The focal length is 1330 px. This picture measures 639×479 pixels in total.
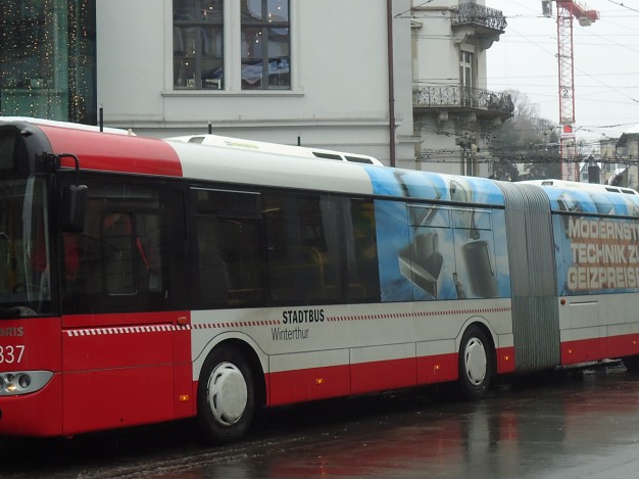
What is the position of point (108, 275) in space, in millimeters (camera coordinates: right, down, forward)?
(-1833, 311, 11483)

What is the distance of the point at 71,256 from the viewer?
11.0 m

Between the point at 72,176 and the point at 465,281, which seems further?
the point at 465,281

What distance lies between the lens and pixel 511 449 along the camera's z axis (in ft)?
39.7

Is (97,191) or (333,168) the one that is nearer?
(97,191)

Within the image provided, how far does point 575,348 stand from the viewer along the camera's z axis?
2068 cm

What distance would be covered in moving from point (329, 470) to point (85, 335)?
7.60 ft

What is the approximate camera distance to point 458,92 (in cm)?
5555

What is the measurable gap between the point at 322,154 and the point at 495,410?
3773 millimetres

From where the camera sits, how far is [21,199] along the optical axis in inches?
426

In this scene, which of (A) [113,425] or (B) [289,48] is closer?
(A) [113,425]

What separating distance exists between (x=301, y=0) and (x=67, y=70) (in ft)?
24.5

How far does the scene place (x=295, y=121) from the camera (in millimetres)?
31637

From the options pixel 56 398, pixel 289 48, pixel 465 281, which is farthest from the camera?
pixel 289 48

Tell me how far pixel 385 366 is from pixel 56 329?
570cm

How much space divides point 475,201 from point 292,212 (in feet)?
16.0

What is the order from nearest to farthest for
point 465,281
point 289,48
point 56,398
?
point 56,398 → point 465,281 → point 289,48

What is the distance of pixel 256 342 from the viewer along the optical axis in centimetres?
1337

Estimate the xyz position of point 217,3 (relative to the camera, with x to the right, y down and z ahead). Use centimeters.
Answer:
(-242, -563, 3148)

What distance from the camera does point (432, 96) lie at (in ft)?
181

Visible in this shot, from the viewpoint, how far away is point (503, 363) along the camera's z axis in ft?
61.0

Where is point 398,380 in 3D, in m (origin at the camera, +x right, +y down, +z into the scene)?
(0.94, 1.67, 15.89)

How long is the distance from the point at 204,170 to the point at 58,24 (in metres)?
14.4
